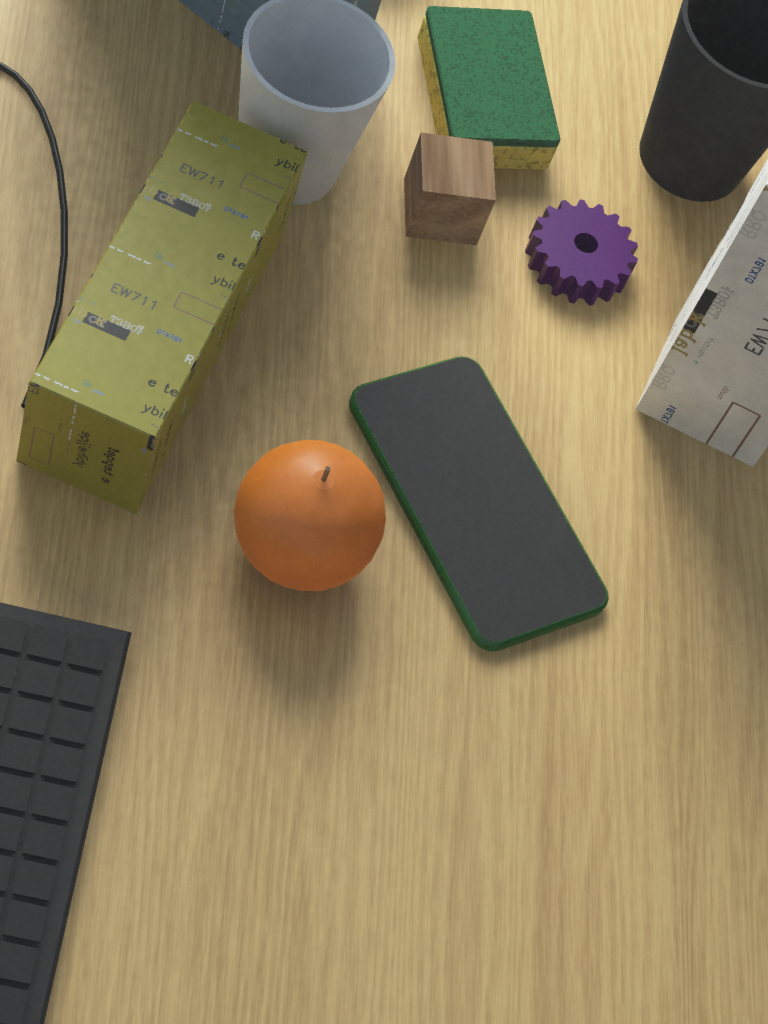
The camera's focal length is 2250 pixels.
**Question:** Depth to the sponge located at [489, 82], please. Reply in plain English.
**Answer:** Approximately 1.26 metres.

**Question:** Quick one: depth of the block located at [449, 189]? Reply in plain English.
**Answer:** About 1.20 metres.

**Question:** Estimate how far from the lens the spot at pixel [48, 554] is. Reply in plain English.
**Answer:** Somewhere near 1.08 metres.

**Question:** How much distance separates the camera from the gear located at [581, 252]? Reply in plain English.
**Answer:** I'd estimate 1.22 metres.

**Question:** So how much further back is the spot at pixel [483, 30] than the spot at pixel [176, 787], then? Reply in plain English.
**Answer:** Just about 0.25 metres.

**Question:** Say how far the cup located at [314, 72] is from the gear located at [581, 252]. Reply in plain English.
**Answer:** Best guess: 0.17 metres.

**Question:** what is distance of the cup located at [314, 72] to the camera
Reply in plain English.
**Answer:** Looks like 1.21 metres.

